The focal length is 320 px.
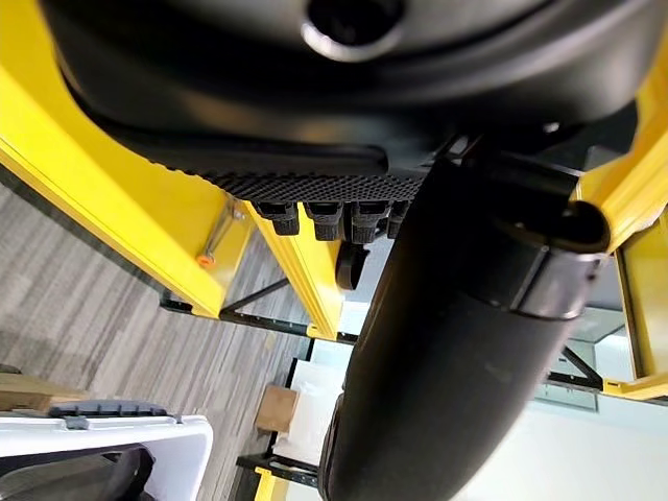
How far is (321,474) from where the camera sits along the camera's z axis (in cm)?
8.6

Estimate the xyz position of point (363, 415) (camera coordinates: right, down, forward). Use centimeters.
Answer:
(0.3, 3.2, 6.7)

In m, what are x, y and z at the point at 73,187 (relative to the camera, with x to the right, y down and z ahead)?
(-0.443, -0.128, 0.502)

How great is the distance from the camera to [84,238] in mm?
729

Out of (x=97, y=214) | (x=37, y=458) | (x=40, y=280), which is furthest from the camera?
(x=40, y=280)

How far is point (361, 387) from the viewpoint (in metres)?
0.07

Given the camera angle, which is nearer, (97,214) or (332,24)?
(332,24)

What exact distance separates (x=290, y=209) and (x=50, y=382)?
34.74 inches

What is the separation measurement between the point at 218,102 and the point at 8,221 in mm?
822

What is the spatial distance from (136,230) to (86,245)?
0.22 metres

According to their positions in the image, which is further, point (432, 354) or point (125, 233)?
point (125, 233)

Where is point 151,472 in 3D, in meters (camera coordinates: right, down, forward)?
(-0.318, 0.332, 0.508)

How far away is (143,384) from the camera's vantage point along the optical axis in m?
0.96

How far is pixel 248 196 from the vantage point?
0.303 feet

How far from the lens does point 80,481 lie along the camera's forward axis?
0.36 metres

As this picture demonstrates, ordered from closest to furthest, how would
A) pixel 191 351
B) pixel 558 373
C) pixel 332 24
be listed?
pixel 332 24
pixel 558 373
pixel 191 351

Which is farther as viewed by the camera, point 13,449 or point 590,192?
point 590,192

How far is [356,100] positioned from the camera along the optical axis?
48mm

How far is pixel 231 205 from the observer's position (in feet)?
3.03

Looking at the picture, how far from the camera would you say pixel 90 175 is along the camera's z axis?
0.53m

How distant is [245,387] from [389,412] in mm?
1741

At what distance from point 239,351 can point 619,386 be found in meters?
1.39
